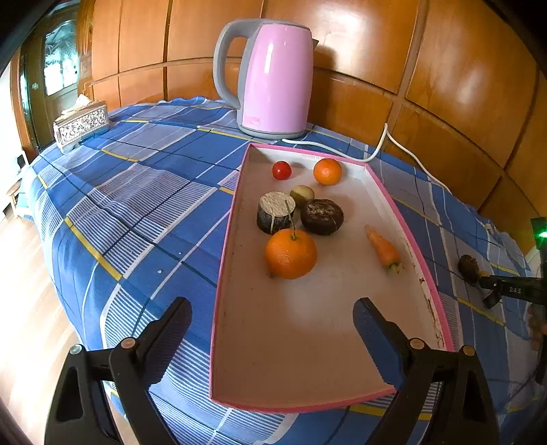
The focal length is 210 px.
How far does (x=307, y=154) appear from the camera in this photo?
0.29 m

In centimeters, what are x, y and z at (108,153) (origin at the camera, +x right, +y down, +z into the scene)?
(-33.3, -17.3, 30.8)

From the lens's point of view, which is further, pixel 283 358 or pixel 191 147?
pixel 191 147

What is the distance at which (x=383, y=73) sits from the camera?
12.88 inches

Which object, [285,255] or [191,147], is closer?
[285,255]

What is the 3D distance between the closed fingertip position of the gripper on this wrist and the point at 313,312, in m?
0.05

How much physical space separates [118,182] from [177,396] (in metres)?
0.28

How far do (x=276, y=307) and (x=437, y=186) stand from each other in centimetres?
47.1

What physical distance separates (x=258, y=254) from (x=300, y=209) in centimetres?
8.0

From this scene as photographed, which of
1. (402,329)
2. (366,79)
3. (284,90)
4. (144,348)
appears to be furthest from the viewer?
(366,79)

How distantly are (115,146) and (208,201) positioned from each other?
325 millimetres

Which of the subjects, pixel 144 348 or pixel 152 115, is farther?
pixel 152 115

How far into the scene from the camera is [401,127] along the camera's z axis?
0.40 metres

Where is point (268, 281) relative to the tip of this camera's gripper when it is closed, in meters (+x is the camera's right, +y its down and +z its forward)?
(-0.002, 0.000, 0.039)

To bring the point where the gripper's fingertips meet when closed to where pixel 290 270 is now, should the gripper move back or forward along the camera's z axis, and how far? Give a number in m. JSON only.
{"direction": "forward", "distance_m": 0.025}

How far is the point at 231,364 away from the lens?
0.12 metres

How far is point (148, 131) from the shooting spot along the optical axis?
381 millimetres

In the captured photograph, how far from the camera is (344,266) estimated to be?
0.621 ft

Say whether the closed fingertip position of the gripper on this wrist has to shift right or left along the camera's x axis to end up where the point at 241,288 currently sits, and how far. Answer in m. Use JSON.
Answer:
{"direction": "left", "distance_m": 0.024}

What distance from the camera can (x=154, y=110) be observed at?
50.7 cm

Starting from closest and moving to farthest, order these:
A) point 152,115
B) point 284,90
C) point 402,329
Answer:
1. point 402,329
2. point 284,90
3. point 152,115

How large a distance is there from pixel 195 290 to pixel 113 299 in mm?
79

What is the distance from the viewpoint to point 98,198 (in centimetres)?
21.2

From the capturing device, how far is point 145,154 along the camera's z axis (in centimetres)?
30.4

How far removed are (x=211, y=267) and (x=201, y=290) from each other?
23 mm

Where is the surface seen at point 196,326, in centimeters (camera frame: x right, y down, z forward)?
(-5.5, 6.5, 13.8)

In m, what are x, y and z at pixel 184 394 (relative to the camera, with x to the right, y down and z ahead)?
(-0.063, 0.112, 0.110)
